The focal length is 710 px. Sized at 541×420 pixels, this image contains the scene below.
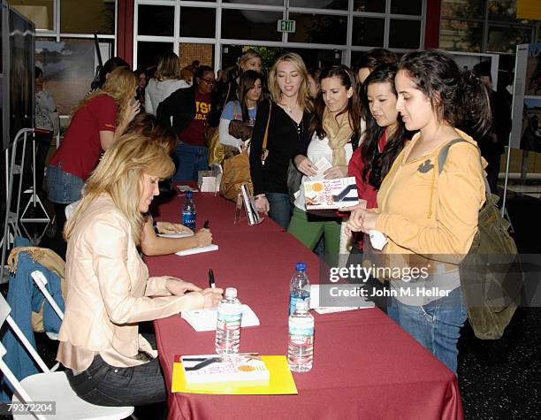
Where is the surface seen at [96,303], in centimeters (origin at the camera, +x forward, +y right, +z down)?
(230, -56, 30)

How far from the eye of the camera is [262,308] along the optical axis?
2.47m

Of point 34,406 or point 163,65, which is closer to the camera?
point 34,406

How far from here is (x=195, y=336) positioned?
2.18m

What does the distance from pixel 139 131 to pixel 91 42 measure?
350 inches

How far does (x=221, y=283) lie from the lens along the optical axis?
2.78 metres

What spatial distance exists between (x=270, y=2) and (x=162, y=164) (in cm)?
1002

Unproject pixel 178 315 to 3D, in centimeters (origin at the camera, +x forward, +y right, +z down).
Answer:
(237, -31, 35)

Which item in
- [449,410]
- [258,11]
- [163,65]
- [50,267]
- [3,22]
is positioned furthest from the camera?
[258,11]

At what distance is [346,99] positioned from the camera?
13.3ft

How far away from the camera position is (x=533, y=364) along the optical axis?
4.18m

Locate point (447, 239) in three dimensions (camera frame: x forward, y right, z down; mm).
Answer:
(2221, 557, 92)

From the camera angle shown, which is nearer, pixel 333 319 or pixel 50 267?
pixel 333 319

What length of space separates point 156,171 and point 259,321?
25.0 inches

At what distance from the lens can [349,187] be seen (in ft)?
10.0

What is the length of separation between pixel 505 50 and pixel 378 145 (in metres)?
10.9

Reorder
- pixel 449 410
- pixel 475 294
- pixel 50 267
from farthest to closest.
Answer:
1. pixel 50 267
2. pixel 475 294
3. pixel 449 410

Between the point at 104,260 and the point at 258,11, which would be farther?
the point at 258,11

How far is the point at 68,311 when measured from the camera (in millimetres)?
2336

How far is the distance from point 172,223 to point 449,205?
2.09m

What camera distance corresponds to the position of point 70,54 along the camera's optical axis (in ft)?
36.6

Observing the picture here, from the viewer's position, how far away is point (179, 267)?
3.04 metres

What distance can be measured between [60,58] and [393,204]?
32.1 ft
